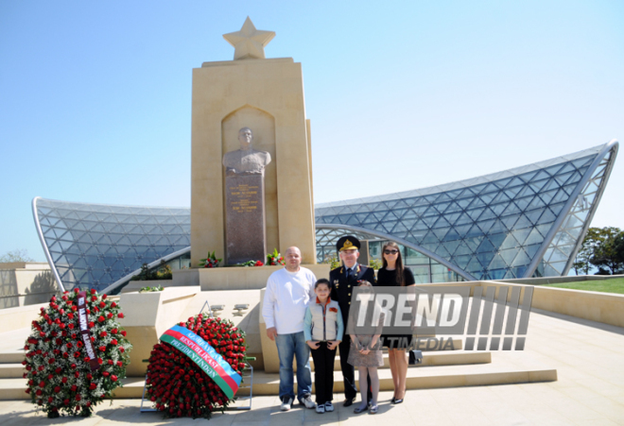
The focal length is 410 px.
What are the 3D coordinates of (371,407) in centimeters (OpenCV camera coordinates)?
(68, 225, 477)

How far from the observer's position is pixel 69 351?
4898 millimetres

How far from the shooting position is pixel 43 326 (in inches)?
197

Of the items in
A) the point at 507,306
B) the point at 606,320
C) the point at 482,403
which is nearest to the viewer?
the point at 482,403

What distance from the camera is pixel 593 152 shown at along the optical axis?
92.9ft

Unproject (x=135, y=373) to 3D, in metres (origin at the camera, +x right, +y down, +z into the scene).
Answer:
(-2.68, 2.44, 6.28)

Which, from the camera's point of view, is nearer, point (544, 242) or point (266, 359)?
point (266, 359)

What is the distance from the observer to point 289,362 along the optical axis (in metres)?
5.11

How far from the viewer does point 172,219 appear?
40.0 m

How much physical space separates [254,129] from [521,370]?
371 inches

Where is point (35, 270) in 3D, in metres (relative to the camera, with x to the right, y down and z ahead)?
(-20.38, 4.25, 30.42)

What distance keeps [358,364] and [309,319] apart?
0.76 meters

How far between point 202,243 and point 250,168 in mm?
2616

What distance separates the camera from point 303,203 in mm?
11992

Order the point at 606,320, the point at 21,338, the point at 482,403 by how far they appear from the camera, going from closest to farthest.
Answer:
the point at 482,403
the point at 21,338
the point at 606,320

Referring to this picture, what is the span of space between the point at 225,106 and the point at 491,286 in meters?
11.8

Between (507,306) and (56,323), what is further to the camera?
(507,306)

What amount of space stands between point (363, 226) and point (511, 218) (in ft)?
39.6

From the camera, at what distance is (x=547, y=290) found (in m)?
13.2

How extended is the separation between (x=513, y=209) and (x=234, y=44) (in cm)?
2512

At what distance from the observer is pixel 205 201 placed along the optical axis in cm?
1202

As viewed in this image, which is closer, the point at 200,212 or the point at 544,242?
the point at 200,212

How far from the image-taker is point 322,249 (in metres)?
38.4
